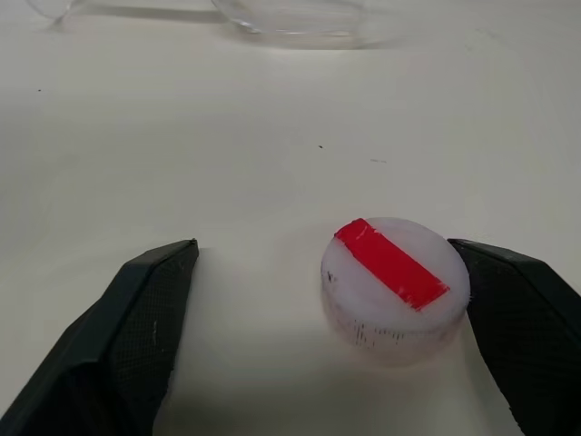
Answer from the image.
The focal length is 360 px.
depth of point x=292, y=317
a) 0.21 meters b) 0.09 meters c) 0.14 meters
b)

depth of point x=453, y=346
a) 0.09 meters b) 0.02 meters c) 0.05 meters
a)

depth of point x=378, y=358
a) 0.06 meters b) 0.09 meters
b)

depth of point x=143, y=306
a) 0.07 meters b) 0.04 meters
a)

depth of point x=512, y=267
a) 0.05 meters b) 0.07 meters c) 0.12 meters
b)

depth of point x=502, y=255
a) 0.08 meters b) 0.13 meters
a)

